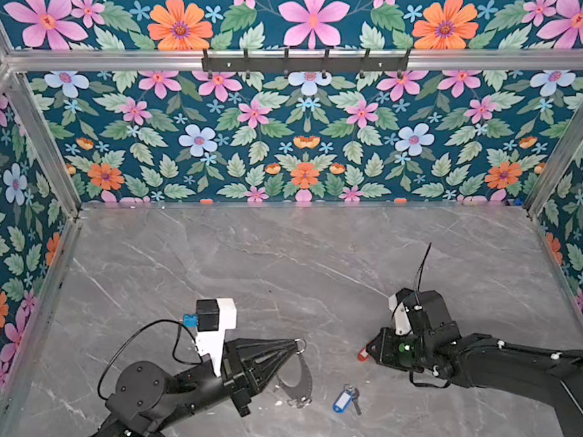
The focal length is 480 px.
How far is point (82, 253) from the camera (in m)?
1.153
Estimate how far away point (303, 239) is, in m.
1.167
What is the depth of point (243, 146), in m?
1.134
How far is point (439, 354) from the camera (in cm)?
73.0
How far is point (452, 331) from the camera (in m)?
0.766
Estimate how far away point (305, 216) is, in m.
1.220
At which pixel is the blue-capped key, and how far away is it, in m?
(344, 397), 0.915 m
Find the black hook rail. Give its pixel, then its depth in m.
(248, 65), 0.935 m
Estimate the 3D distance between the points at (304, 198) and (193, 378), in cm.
72.8
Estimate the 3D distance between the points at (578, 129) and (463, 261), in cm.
37.7
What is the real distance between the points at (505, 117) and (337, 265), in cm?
49.8
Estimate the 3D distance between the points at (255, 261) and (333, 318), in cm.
23.6
